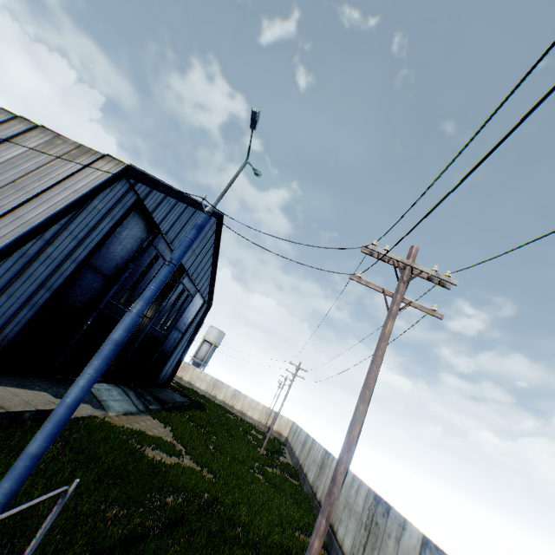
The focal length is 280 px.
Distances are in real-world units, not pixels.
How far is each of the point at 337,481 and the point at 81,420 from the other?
539 inches

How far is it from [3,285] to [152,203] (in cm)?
843

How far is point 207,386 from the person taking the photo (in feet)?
169

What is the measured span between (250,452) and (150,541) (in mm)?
19224

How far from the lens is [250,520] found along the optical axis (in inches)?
490

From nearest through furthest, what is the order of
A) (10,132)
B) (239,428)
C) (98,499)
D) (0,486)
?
1. (0,486)
2. (98,499)
3. (10,132)
4. (239,428)

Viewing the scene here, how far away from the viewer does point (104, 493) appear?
8.93m

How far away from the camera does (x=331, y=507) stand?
4.91 meters

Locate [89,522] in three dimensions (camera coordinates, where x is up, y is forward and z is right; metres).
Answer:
(-6.38, 7.23, -4.89)

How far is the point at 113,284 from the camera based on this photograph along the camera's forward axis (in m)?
17.9

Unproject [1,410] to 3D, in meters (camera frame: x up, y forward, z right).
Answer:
(-4.60, 9.59, -9.55)

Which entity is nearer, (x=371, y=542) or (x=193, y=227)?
(x=193, y=227)

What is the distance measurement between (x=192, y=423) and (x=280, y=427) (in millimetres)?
27900

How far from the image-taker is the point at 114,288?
17188 millimetres

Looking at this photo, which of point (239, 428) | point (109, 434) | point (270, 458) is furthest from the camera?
point (239, 428)

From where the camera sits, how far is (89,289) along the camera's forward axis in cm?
1619

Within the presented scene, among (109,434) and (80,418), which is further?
(80,418)

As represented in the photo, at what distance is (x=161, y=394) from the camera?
28.0 m

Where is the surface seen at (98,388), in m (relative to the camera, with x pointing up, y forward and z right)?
(-7.32, 18.38, -11.86)

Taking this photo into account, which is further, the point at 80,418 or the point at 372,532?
the point at 80,418

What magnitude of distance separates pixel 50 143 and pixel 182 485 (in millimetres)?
17608

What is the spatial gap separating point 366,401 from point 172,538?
851 cm

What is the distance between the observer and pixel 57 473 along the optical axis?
8.63 metres
